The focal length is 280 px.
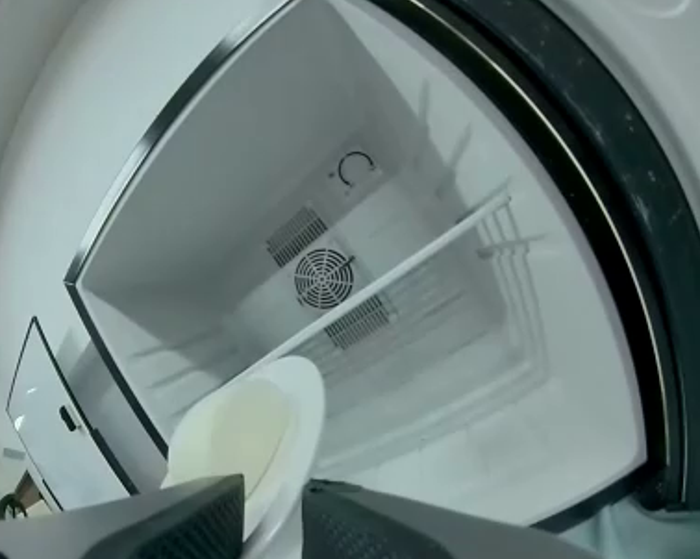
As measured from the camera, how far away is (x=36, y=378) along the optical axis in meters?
0.72

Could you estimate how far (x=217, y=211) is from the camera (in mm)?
319

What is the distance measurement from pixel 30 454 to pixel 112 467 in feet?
4.30

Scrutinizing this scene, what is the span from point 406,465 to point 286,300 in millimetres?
276

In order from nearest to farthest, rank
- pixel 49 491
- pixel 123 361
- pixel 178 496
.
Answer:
pixel 178 496 → pixel 123 361 → pixel 49 491

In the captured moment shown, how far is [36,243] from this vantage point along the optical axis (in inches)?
35.68

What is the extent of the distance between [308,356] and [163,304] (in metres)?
0.22

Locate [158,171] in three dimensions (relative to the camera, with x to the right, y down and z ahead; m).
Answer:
(-0.160, -0.104, 0.207)

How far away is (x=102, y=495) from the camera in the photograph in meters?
0.68

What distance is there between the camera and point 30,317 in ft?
3.10

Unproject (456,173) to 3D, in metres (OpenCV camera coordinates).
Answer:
(0.094, -0.093, 0.249)

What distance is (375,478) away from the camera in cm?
30.2

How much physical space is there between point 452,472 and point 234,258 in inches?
16.08

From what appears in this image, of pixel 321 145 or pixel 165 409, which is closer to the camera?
pixel 165 409

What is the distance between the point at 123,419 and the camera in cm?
101.2

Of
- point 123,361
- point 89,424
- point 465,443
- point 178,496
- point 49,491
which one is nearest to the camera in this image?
point 178,496

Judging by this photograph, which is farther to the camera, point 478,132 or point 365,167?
point 365,167

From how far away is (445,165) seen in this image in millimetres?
259

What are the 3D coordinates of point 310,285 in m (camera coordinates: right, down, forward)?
(-0.055, 0.008, 0.392)

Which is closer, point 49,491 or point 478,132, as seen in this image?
point 478,132

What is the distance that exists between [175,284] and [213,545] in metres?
0.38

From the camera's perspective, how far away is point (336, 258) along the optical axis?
0.39 meters

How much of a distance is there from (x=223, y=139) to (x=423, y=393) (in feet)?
1.27
